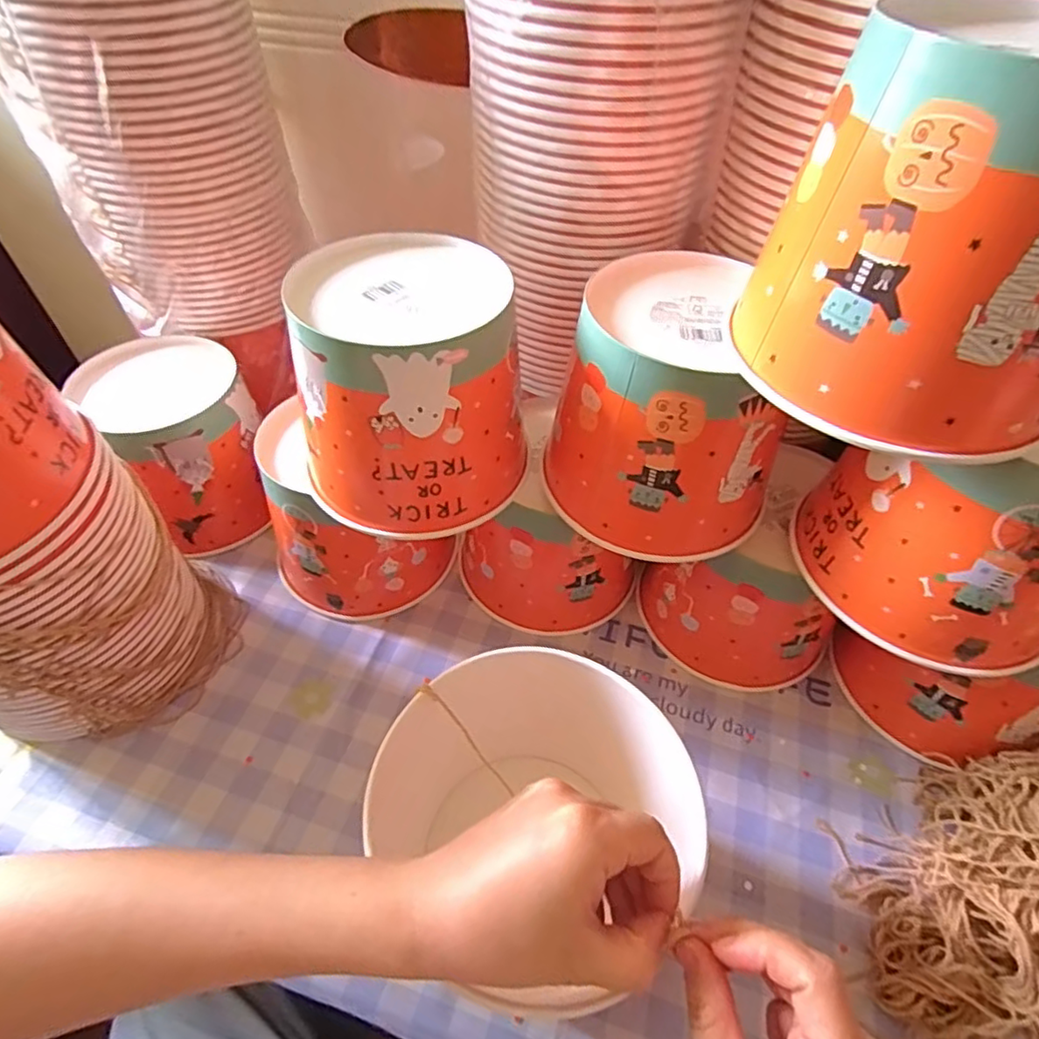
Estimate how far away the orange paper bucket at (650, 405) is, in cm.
38.8
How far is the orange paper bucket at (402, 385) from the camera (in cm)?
39.2
